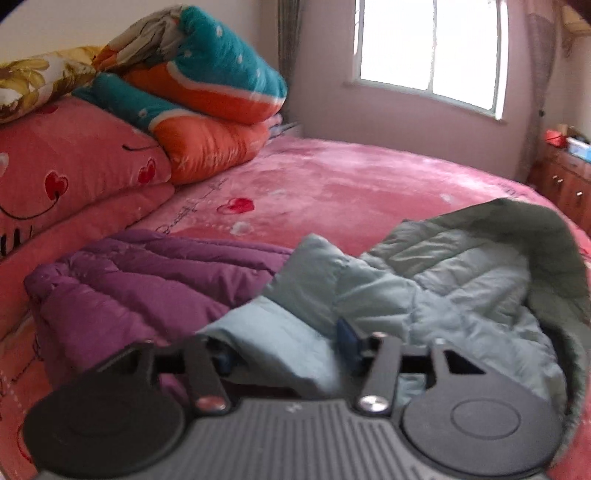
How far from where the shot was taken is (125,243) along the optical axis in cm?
34.7

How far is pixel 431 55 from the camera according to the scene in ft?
5.172

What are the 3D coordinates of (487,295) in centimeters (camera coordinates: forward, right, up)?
(22.8, 19.9, -3.9)

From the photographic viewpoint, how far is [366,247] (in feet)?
1.436

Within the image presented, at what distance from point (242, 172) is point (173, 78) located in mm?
343

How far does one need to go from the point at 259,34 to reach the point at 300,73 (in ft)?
1.661

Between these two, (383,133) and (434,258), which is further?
(383,133)

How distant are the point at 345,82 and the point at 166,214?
2.017 metres

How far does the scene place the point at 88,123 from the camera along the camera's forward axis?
35.0 cm

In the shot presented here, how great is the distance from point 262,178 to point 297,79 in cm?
180.4

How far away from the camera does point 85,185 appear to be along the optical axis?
34.4 cm

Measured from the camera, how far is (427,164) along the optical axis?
3.429 ft

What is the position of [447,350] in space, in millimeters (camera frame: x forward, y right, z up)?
(83, 55, -33)

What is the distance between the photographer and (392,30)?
1566 mm

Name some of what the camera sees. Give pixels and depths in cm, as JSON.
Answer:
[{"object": "green jacket", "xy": [443, 281], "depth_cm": 26.8}]

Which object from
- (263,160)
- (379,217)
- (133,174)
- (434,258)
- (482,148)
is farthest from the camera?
(482,148)

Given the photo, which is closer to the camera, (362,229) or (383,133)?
(362,229)

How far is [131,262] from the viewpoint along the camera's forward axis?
28.4cm
